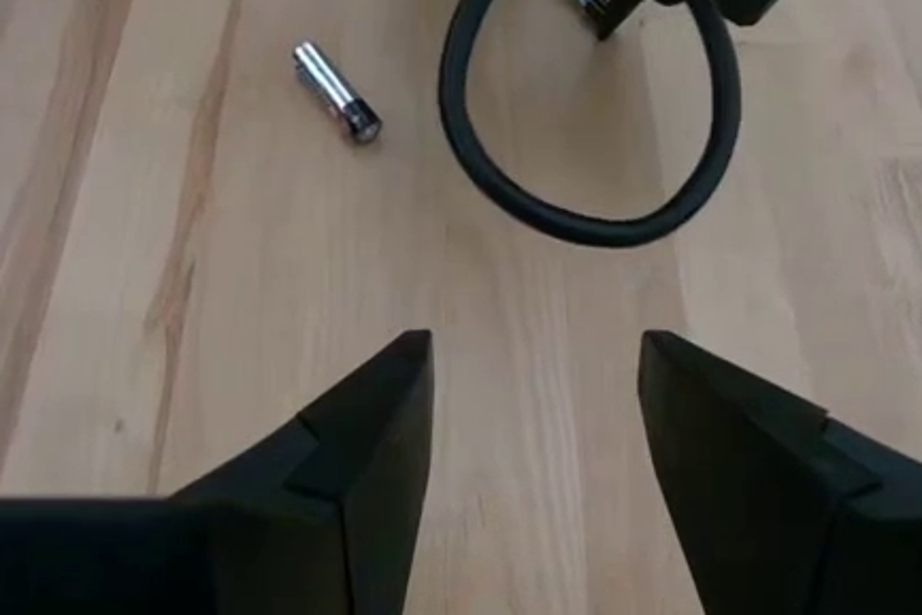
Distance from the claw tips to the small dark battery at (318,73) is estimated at 21.3 centimetres.
